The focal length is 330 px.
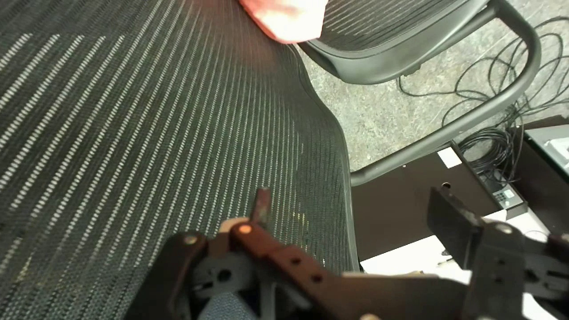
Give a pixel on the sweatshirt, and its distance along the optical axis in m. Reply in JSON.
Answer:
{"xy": [289, 18], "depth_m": 0.492}

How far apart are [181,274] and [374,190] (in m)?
1.444

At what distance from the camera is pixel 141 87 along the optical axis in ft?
0.820

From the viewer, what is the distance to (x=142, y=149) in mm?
236

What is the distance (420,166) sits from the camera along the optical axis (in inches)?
58.00

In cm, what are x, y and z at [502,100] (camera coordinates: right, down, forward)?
(32.1, -9.1, 48.5)

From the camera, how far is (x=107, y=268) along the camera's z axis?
192 mm

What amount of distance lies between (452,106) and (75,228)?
4.731ft

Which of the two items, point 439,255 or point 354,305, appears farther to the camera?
point 439,255

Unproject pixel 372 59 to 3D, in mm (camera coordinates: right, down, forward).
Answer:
(167, -197, 628)

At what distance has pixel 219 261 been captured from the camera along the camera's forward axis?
0.368 ft

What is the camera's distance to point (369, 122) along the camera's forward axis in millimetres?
1351

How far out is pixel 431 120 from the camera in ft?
4.551

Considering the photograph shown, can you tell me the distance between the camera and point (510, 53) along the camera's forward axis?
3.927 feet

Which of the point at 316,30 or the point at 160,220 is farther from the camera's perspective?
the point at 316,30

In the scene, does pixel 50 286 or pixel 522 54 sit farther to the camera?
pixel 522 54

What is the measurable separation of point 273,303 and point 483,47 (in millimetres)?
1366

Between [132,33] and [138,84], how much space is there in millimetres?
44
